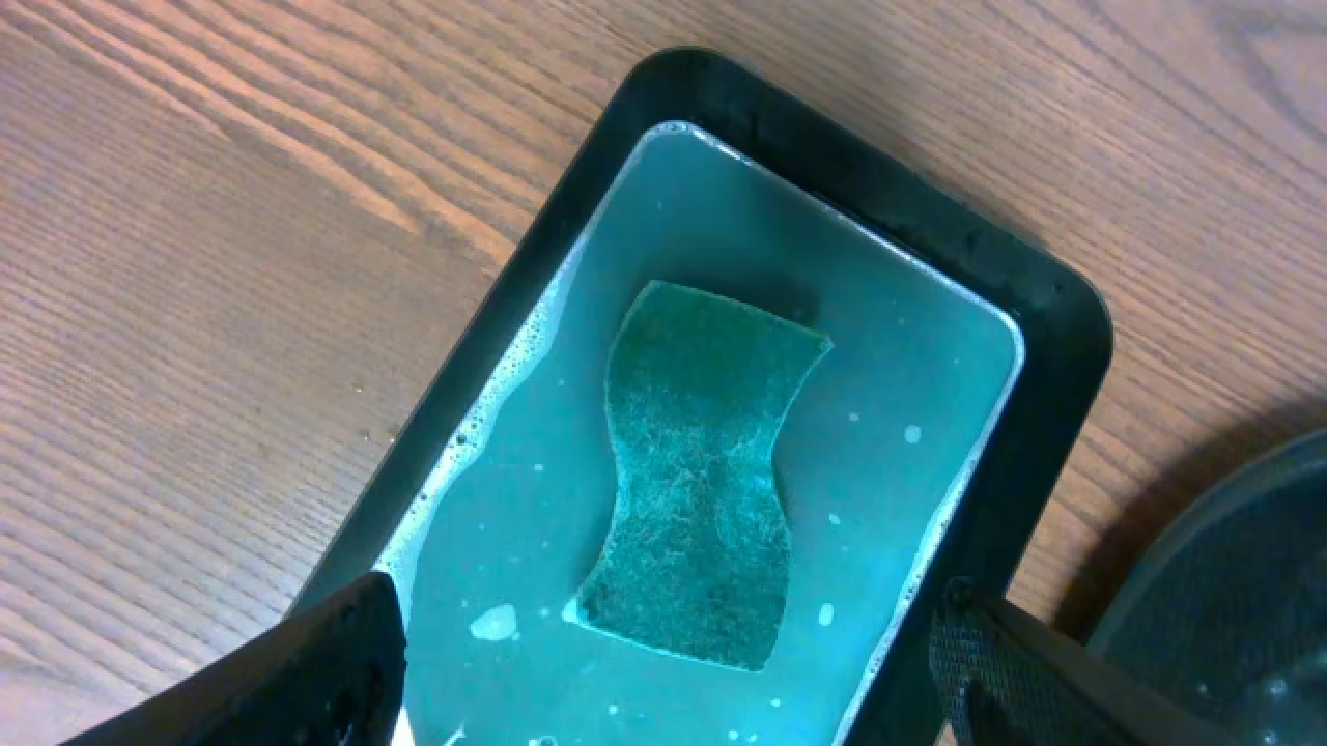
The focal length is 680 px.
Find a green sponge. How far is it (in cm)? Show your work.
Pixel: (706, 477)
Edge pixels: (667, 652), (729, 299)
Span in the image = √((729 - 667)² + (652 - 299)²) = 358 px
Physical span ≈ 11.2 cm
Depth = focal length × physical span / span in the image = 680 × 11.2 / 358 = 21.3 cm
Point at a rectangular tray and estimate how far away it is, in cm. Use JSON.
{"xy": [1037, 342], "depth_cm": 25.2}
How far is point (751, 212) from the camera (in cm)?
25.2
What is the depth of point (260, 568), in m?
0.223
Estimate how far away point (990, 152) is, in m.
0.273
